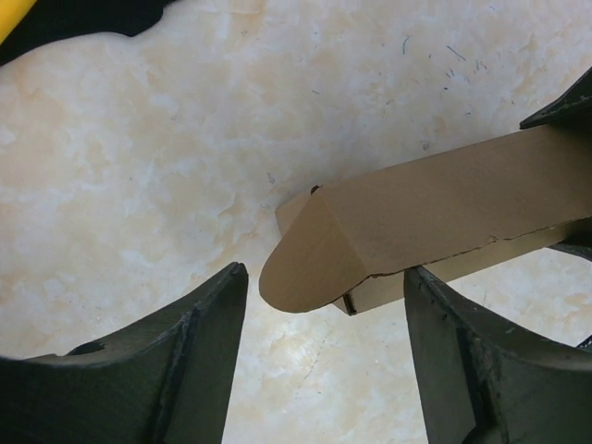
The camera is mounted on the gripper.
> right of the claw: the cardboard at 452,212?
yep
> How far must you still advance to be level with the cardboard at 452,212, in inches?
~1.1 inches
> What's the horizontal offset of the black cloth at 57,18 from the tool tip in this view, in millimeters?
left by 217 millimeters
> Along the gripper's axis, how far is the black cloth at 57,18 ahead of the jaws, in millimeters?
~251 millimeters
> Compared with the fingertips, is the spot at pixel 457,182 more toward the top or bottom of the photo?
top
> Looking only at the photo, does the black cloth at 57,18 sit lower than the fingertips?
nope
